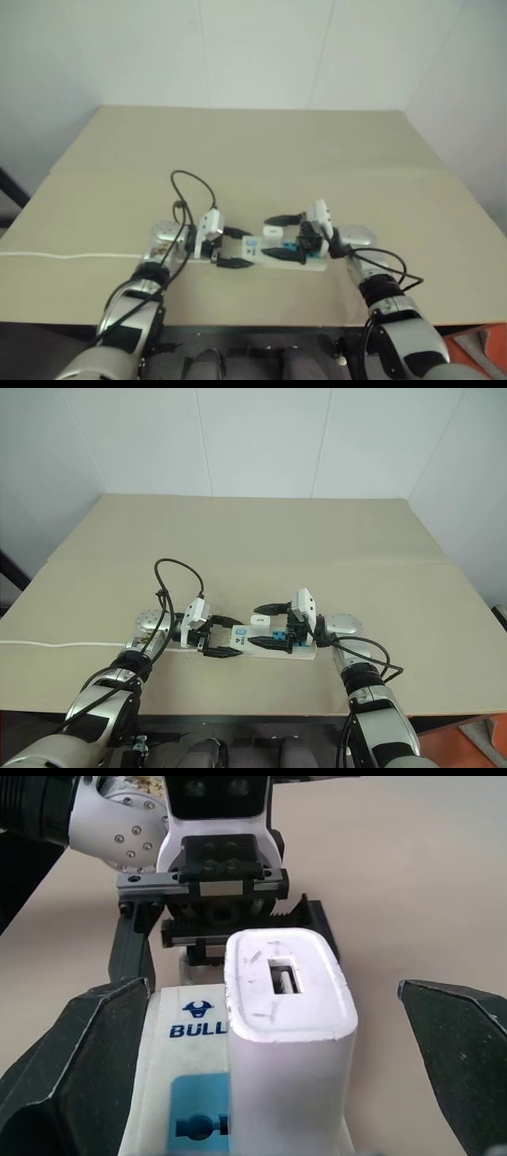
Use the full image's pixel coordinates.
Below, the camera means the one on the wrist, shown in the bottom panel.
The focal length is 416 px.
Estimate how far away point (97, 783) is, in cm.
24.5
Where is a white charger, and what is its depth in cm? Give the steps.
Pixel: (291, 1045)
Edges: (229, 1060), (350, 1055)
Span in the image = sqrt((350 - 229)**2 + (1060 - 1055)**2) = 121 px
True span ~ 2.2 cm
Depth = focal length * true span / span in the image = 416 * 2.2 / 121 = 7.6 cm
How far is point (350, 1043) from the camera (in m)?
0.073
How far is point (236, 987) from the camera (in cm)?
8.6
